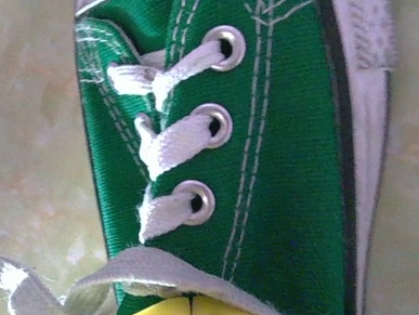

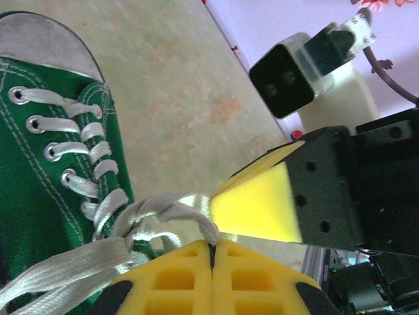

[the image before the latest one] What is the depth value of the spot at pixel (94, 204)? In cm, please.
~16.8 cm
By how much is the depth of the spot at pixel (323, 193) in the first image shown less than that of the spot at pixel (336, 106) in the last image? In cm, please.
6.8 cm
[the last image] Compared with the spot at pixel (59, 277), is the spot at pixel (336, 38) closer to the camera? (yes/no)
no
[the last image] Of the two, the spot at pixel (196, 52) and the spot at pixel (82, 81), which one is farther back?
the spot at pixel (196, 52)
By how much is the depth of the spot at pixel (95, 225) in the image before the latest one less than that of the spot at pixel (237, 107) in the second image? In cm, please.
32.3 cm
